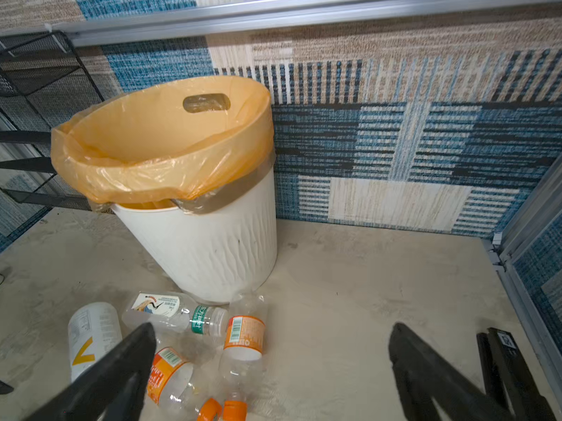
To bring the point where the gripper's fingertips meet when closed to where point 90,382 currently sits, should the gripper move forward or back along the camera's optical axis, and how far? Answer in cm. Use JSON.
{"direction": "back", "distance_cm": 3.0}

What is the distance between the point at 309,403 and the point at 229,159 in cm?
32.2

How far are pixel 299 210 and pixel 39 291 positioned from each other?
1.917ft

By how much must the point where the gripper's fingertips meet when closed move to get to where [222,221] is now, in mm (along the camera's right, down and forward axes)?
(-69, -36, 198)

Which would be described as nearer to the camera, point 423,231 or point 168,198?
point 168,198

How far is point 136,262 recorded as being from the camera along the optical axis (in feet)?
1.703

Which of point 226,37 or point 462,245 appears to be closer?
point 226,37

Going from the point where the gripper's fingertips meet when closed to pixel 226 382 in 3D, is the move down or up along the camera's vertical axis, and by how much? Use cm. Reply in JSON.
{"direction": "down", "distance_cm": 18.4}

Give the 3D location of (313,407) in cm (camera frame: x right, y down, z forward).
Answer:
(4.3, 24.9, 32.6)

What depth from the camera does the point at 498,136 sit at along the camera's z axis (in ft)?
1.255

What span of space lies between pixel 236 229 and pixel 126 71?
0.381 meters

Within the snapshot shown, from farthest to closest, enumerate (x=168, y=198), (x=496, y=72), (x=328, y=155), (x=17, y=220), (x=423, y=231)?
(x=17, y=220)
(x=423, y=231)
(x=328, y=155)
(x=496, y=72)
(x=168, y=198)

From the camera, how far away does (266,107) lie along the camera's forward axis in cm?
28.0

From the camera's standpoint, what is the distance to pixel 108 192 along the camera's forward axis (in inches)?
8.91

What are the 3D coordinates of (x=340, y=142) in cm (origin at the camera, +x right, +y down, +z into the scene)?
(11.0, -11.9, 44.6)

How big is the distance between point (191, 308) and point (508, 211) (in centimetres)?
59.4

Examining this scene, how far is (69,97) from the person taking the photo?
50.4cm

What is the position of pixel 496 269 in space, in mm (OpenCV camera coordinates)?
(401, 104, 458)

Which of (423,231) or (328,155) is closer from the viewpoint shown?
(328,155)

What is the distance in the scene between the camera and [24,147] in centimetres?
64.0

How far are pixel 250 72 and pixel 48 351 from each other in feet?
1.870

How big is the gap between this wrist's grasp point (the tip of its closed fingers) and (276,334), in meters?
0.330

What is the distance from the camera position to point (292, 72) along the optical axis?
1.264 feet

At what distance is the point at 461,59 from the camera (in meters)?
0.329

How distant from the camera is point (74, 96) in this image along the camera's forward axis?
19.63 inches

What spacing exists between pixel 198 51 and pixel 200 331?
42.7 cm

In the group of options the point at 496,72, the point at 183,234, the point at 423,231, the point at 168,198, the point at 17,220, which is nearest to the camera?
the point at 168,198
